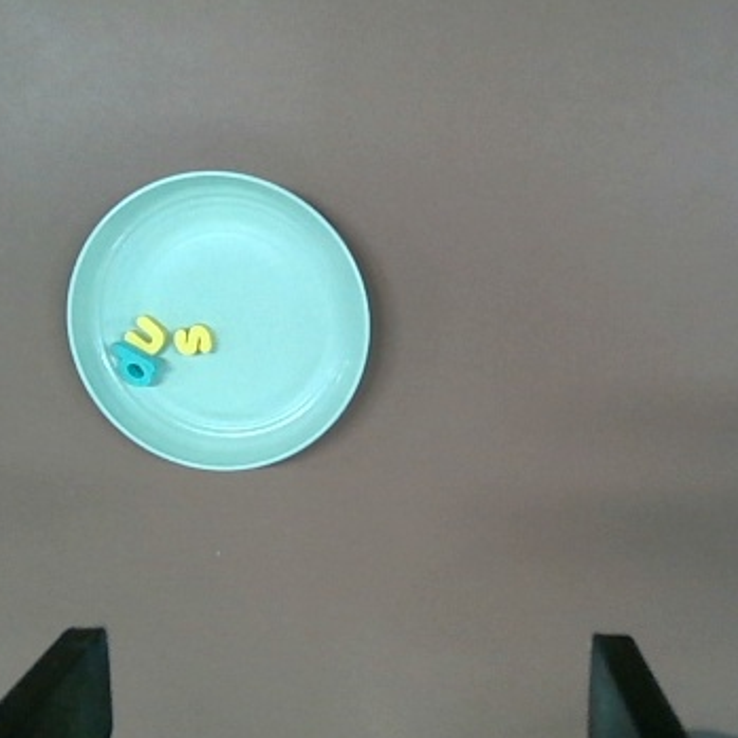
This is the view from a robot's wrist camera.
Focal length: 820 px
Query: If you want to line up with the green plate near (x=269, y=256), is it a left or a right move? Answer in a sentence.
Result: To line up with the green plate near (x=269, y=256), the gripper must shift left.
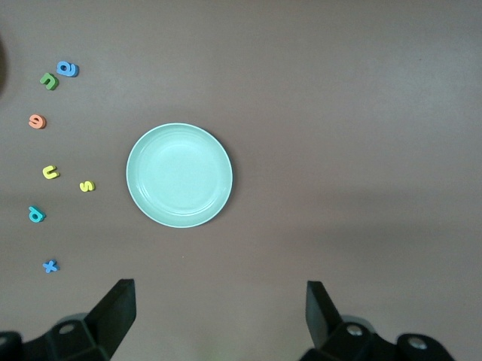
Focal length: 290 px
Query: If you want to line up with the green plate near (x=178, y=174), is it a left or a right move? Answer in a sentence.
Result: To line up with the green plate near (x=178, y=174), the gripper must shift left.
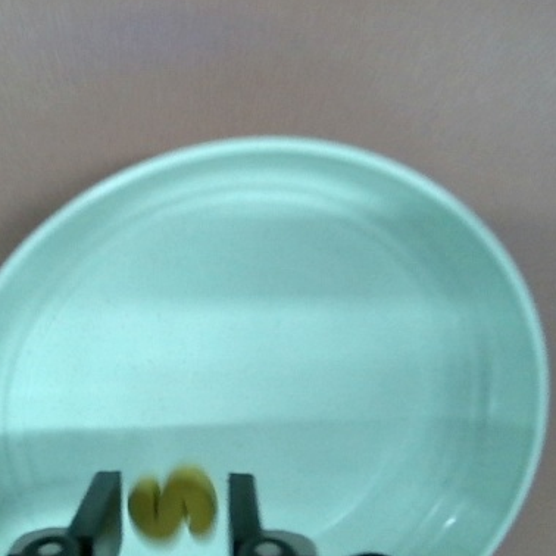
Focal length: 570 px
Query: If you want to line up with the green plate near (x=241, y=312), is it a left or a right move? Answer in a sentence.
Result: To line up with the green plate near (x=241, y=312), the gripper must shift right.
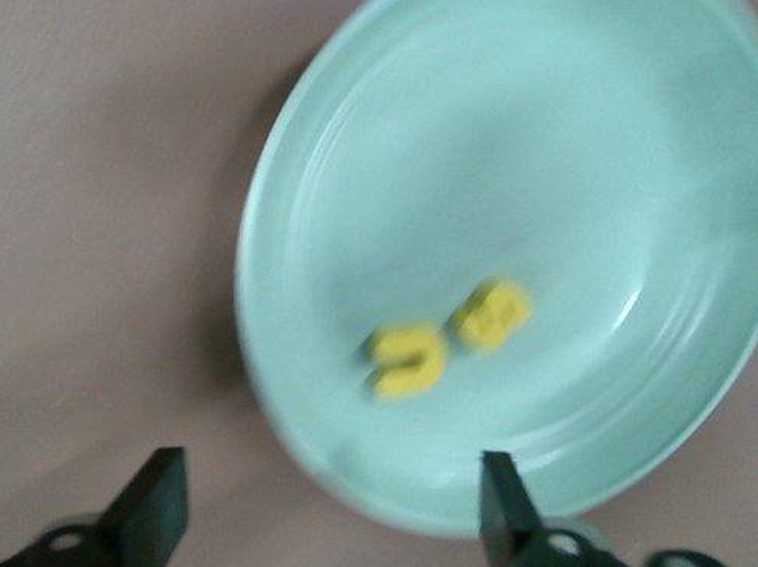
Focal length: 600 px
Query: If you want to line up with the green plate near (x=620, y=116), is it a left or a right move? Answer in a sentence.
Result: To line up with the green plate near (x=620, y=116), the gripper must shift right.
